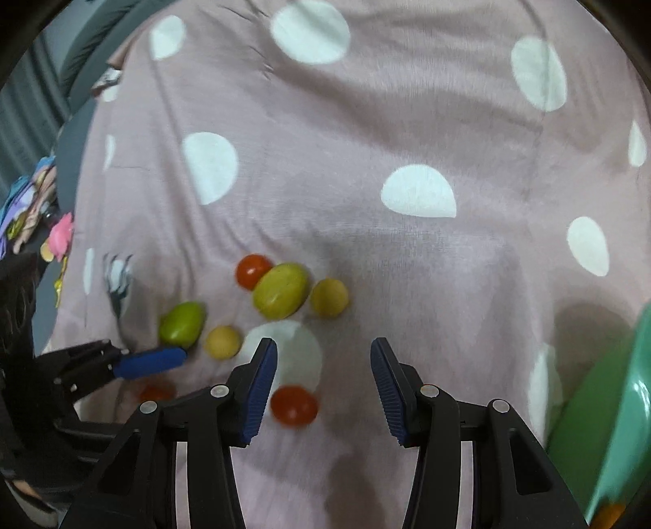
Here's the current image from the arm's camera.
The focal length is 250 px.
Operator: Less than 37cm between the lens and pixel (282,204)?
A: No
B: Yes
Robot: B
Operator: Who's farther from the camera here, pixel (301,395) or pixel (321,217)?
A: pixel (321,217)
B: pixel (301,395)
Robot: A
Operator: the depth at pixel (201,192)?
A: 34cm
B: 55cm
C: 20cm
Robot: C
